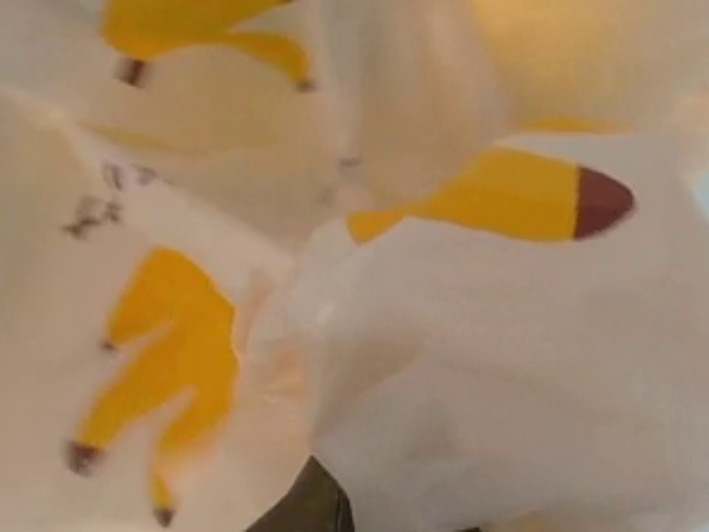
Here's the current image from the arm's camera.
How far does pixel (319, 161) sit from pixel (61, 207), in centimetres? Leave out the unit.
7.6
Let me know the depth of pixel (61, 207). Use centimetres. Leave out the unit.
27.5
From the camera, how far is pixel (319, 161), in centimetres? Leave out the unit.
27.4
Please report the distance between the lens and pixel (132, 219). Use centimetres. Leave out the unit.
27.5
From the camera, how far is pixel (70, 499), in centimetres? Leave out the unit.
27.0
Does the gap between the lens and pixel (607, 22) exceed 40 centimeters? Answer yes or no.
No
